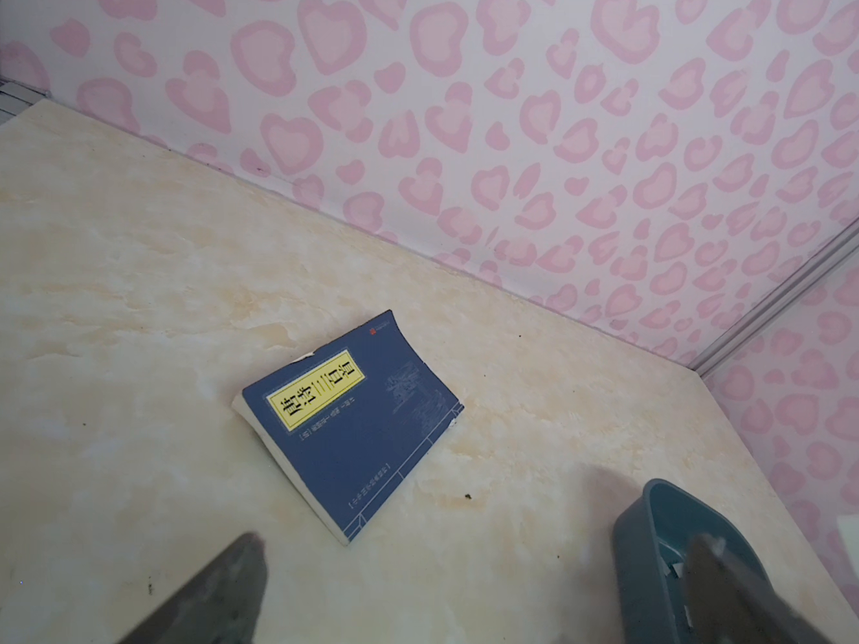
Would a small move of the gripper to the camera's left take it farther from the dark blue book? -> no
Relative to the gripper, which way, right or left in the camera view, is the dark blue book's sideways misalignment? -> left
